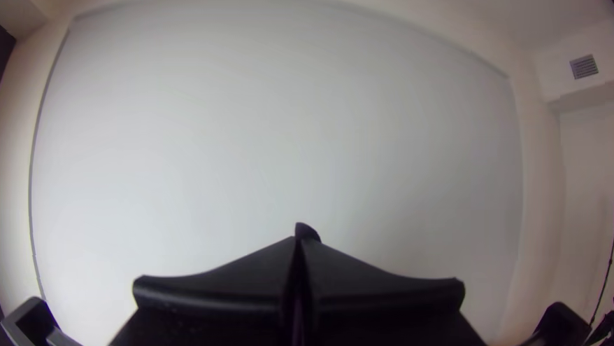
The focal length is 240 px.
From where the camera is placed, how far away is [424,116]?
64.5 centimetres

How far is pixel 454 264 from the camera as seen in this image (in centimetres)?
62.4

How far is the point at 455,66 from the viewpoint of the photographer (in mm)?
709

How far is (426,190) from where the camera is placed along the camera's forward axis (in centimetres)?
62.0

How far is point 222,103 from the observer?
1.729 ft

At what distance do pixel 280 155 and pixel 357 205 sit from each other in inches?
8.62

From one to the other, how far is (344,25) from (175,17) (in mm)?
499

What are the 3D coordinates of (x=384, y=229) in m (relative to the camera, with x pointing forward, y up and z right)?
(0.577, -0.141, 0.196)

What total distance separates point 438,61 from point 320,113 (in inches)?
19.83

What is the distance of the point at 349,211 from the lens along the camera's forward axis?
562 mm

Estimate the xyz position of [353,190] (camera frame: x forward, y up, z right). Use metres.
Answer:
(0.570, -0.041, 0.111)

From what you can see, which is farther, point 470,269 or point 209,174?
point 470,269

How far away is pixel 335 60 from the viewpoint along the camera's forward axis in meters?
0.598

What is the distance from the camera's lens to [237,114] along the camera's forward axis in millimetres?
532

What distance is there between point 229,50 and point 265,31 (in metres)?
0.113

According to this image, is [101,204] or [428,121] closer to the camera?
[101,204]

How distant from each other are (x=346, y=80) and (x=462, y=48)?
611 mm

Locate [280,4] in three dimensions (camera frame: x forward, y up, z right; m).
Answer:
(0.583, 0.497, -0.071)

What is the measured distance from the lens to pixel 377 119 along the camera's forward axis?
606mm

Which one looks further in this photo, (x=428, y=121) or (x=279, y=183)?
(x=428, y=121)

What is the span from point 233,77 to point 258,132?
0.157m
